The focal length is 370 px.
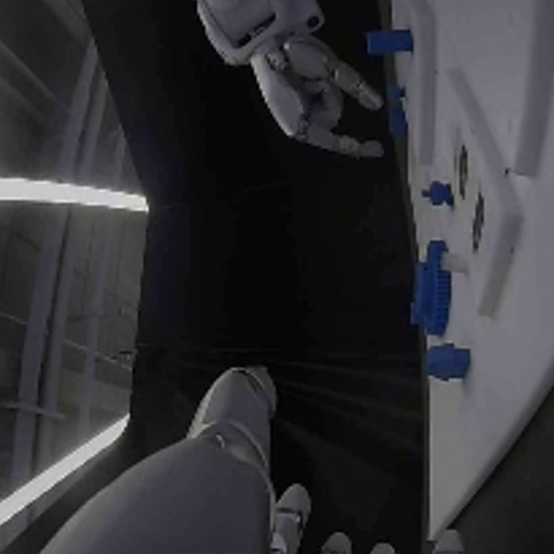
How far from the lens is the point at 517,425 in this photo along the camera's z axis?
0.356 feet

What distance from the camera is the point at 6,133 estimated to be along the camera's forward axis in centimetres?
242.4

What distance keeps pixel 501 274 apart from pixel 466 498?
0.279 ft

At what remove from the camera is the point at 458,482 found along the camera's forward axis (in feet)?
0.541

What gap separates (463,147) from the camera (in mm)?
161

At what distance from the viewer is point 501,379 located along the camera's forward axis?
12.6cm

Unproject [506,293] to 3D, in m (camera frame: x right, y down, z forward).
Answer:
(0.084, -0.001, 0.127)

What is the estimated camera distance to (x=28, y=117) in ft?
8.664

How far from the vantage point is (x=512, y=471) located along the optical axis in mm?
115

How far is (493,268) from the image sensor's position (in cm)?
12.8

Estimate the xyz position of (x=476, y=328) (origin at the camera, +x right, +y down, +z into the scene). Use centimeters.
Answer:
(9.2, 1.3, 16.2)

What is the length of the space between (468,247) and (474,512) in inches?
3.71

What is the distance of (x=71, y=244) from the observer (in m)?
2.434

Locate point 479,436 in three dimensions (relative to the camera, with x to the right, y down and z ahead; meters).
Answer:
(0.089, 0.047, 0.143)
